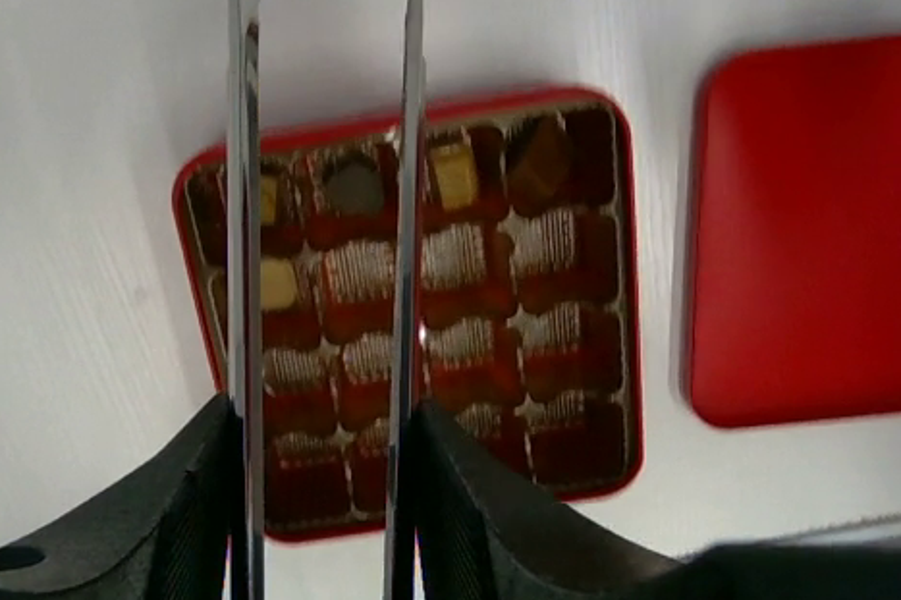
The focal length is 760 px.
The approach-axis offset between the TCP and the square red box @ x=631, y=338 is 11.9 cm.
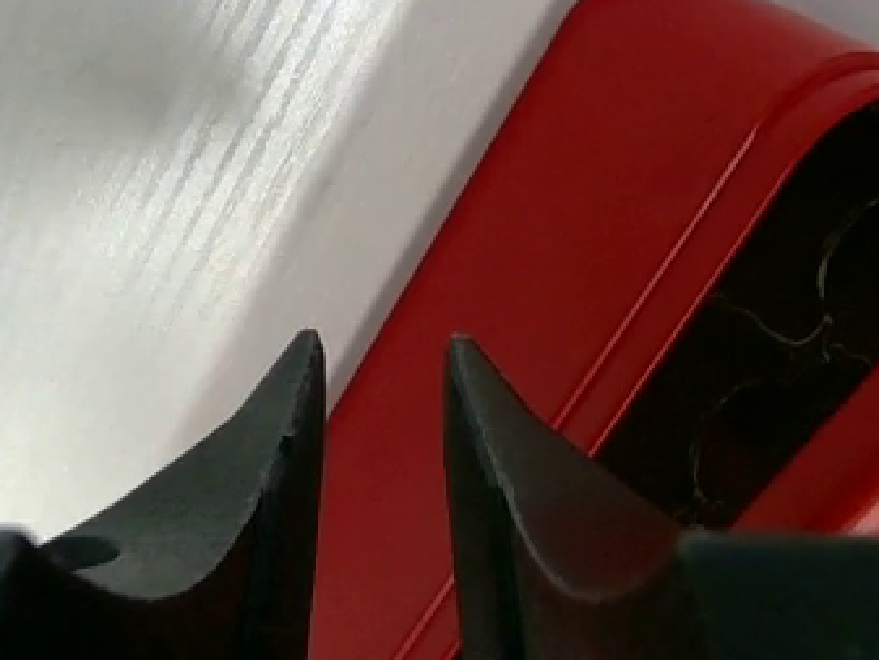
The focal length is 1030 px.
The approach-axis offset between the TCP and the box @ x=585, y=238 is 2.7 cm.
